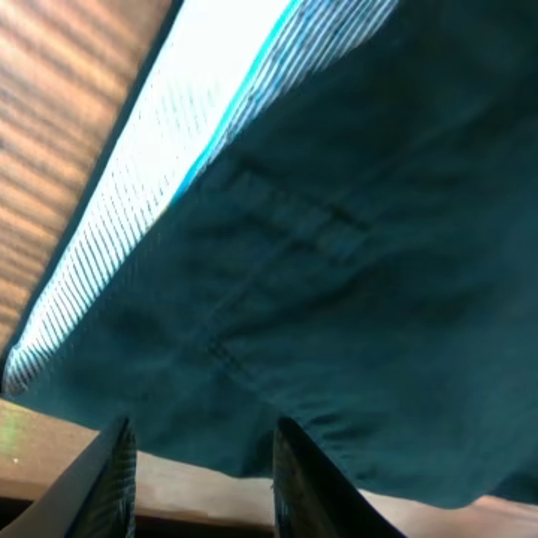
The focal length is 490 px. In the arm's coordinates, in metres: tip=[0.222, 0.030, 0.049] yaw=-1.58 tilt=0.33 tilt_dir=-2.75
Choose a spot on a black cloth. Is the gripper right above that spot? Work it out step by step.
Black cloth: pixel (402, 284)
Going straight down, the gripper lands at: (177, 233)
Error right in the picture ~ 0.081 m
Error up in the picture ~ -0.034 m
Picture right, in the arm's axes = (cos(yaw), sin(yaw)) = (cos(-1.58), sin(-1.58)) = (-0.009, -1.000)
Picture up, in the arm's axes = (-sin(yaw), cos(yaw)) = (1.000, -0.009)
Move = error right * picture right + error up * picture up = 0.081 * (-0.009, -1.000) + (-0.034) * (1.000, -0.009) = (-0.035, -0.081) m
Target = tip + move = (0.222, 0.030) + (-0.035, -0.081) = (0.187, -0.051) m
Distance to move = sqrt((-0.035)**2 + (-0.081)**2) = 0.088 m
Lined up (within 0.02 m)? 0.088 >= 0.02, so no
